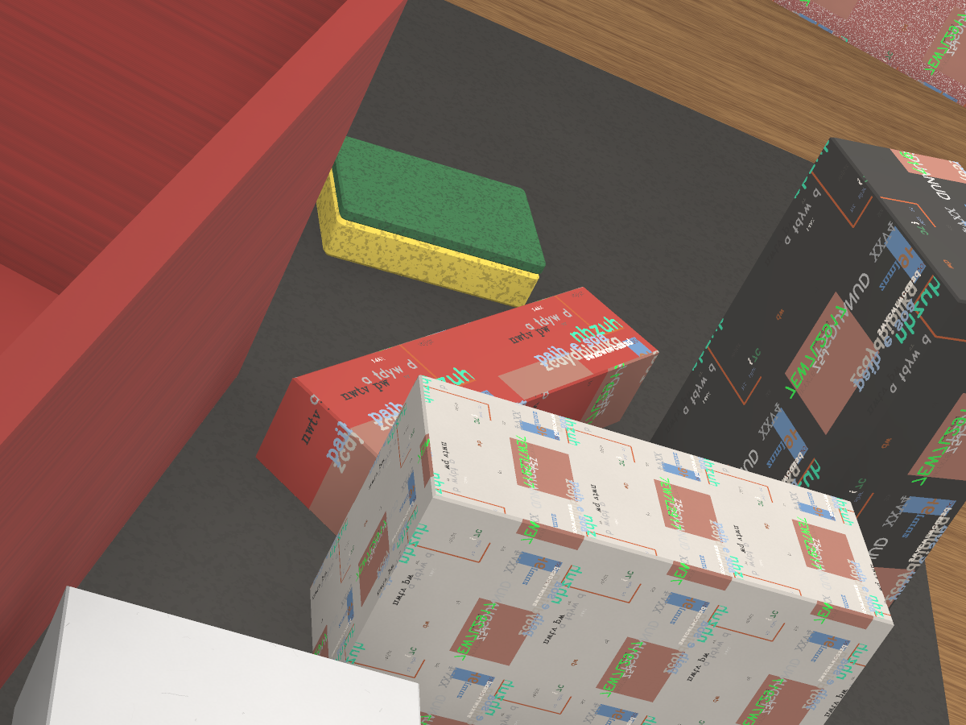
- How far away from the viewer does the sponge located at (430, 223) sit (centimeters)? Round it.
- Looks like 92 cm.
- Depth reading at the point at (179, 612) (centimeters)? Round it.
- The camera is 70 cm from the point at (179, 612).
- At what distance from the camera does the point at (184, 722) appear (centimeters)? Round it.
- The depth is 59 cm.
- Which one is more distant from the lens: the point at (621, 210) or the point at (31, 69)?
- It would be the point at (621, 210).
